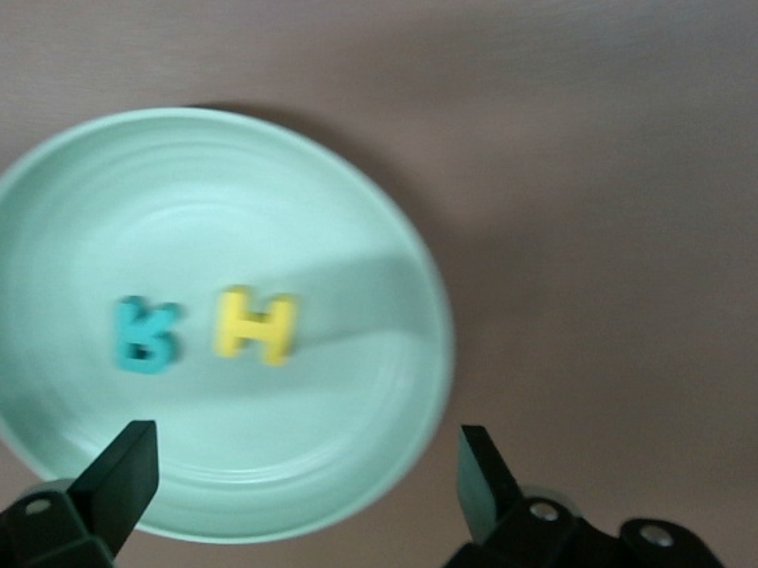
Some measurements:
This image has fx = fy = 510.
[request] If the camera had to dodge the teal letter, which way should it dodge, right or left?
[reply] right
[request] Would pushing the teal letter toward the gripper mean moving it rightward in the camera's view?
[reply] yes
